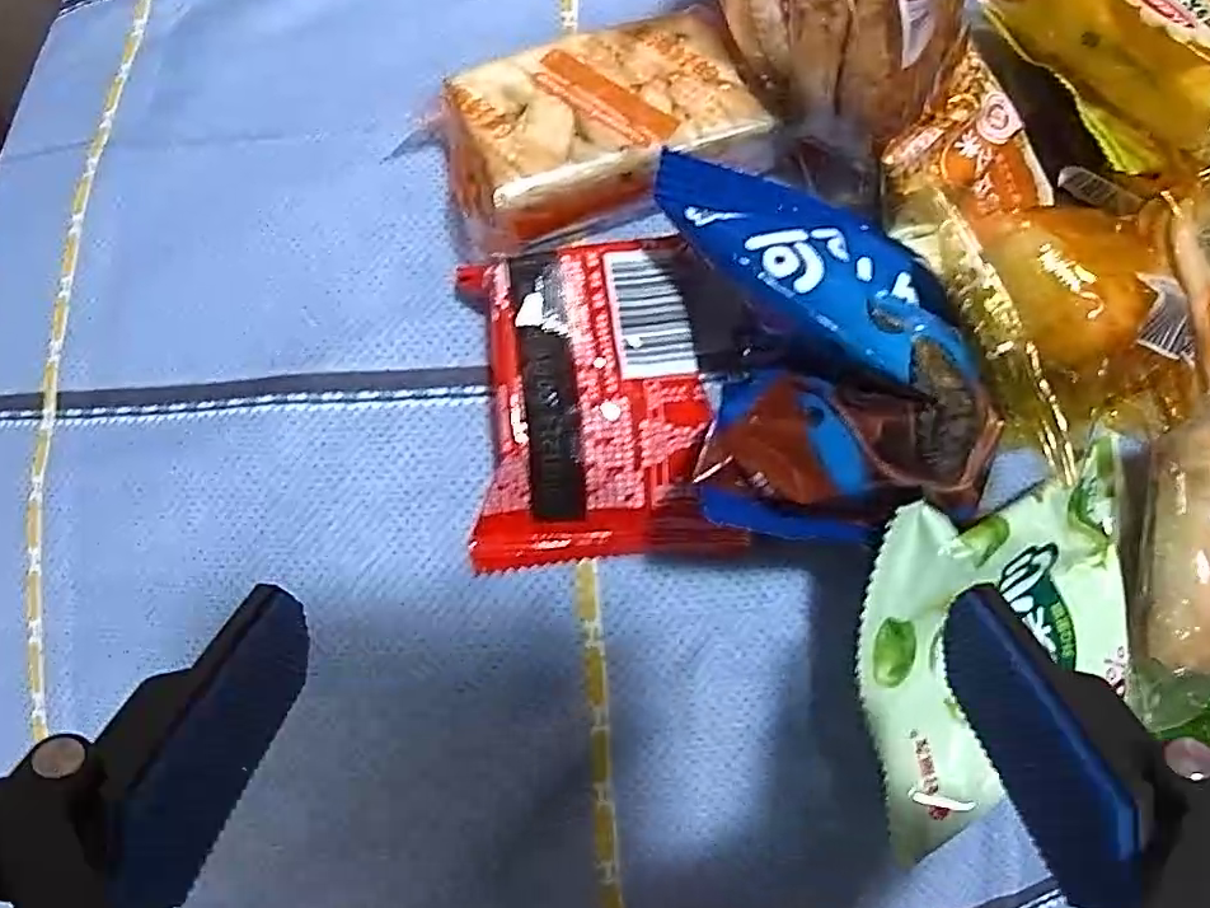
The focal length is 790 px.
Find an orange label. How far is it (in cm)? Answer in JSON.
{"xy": [572, 80], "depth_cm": 20.2}
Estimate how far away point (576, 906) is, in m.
0.169
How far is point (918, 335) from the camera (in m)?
0.158
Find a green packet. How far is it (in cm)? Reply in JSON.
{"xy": [1046, 551], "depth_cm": 17.4}
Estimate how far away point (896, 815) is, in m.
0.159
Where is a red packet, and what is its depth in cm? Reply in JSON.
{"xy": [601, 407], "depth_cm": 18.7}
